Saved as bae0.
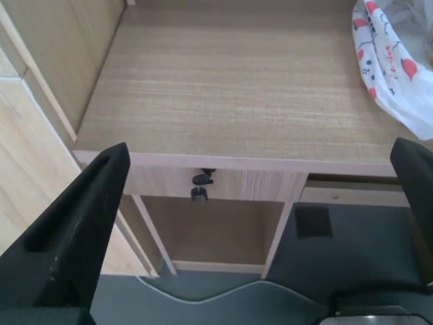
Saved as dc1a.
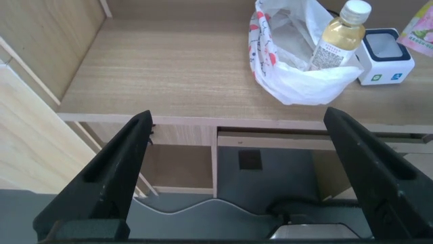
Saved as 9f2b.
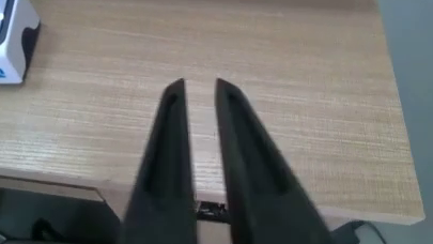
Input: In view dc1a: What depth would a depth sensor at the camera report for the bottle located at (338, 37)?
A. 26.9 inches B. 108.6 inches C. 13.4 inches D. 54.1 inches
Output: C.
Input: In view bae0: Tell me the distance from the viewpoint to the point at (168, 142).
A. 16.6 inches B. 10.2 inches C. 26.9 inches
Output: A.
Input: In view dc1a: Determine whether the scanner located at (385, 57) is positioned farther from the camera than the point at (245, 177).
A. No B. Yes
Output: A.
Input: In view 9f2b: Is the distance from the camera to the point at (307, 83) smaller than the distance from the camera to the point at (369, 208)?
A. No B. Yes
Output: A.
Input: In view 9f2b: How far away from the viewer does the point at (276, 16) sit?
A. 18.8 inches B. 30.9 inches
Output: A.
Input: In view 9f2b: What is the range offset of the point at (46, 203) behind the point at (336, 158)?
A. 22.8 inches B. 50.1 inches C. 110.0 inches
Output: A.
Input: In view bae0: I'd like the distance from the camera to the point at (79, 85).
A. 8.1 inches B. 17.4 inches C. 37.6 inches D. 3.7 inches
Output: B.
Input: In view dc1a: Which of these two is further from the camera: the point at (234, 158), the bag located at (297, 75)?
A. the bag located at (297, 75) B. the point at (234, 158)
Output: B.
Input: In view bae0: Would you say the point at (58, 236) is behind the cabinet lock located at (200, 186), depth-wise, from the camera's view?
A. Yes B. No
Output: B.
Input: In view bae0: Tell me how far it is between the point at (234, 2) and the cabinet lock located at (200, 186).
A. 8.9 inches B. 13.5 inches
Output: B.
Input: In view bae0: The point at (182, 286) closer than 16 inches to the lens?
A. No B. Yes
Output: A.
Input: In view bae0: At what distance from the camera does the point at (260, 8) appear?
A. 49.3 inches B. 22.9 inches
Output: B.
